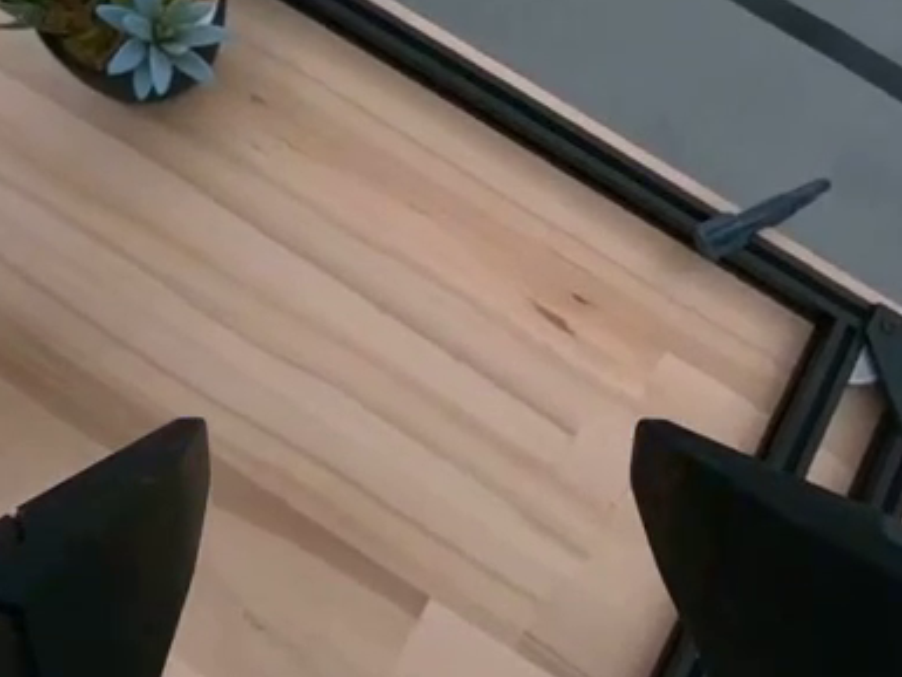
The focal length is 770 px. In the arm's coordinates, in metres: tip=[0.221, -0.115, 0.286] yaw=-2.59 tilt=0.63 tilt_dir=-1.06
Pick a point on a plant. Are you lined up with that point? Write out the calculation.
Plant: at (167, 29)
Spot straight below the gripper: (359, 512)
Error right in the image ≈ -0.096 m
Error up in the image ≈ 0.221 m
Image right, in the arm's axes = (cos(yaw), sin(yaw)) = (cos(-2.59), sin(-2.59)) = (-0.852, -0.524)
Image up, in the arm's axes = (-sin(yaw), cos(yaw)) = (0.524, -0.852)
Move = error right × image right + error up × image up = -0.096 × (-0.852, -0.524) + 0.221 × (0.524, -0.852) = (0.198, -0.138) m
Target = tip + move = (0.221, -0.115) + (0.198, -0.138) = (0.419, -0.253) m
Length of the move = √(0.198² + (-0.138)²) = 0.241 m
Lined up (within 0.02 m)? 0.241 ≥ 0.02, so no
